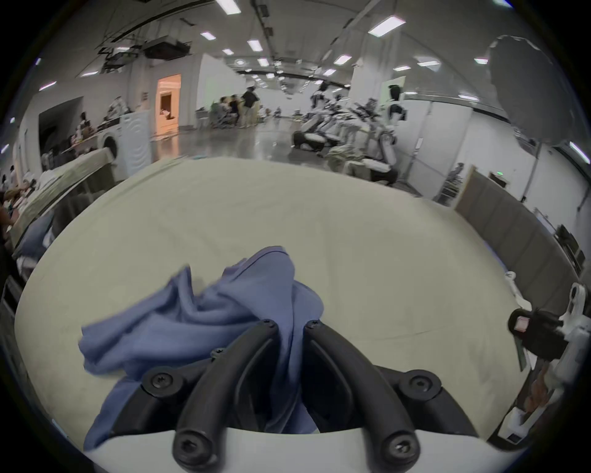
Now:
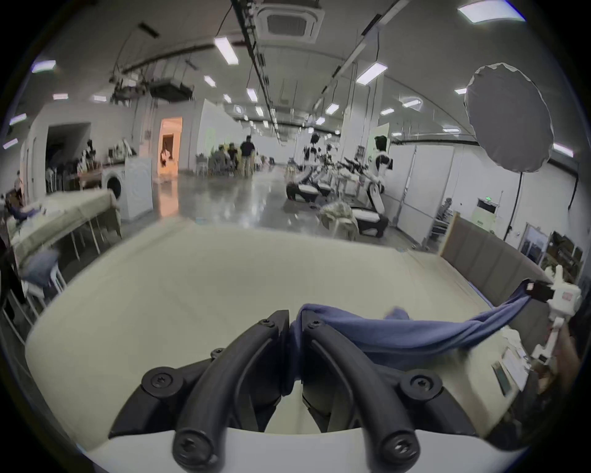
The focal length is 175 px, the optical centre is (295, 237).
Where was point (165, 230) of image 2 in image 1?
[160, 168]
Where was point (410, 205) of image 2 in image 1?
[422, 162]
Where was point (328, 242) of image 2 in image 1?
[339, 177]
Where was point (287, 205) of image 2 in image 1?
[292, 153]
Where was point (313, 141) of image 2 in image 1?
[321, 89]
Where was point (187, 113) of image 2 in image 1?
[185, 69]
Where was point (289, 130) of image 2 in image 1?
[296, 82]
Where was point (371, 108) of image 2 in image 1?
[385, 62]
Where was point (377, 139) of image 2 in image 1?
[390, 87]
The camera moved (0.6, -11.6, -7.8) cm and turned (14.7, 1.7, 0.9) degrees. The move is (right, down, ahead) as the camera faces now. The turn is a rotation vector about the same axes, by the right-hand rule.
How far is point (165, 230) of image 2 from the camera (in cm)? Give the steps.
In image 1: (160, 168)
Lens distortion: too large to triangulate
Estimated depth ~ 74.6 cm
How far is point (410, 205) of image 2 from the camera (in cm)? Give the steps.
In image 1: (422, 162)
Lens distortion: too large to triangulate
Estimated depth ~ 287.8 cm
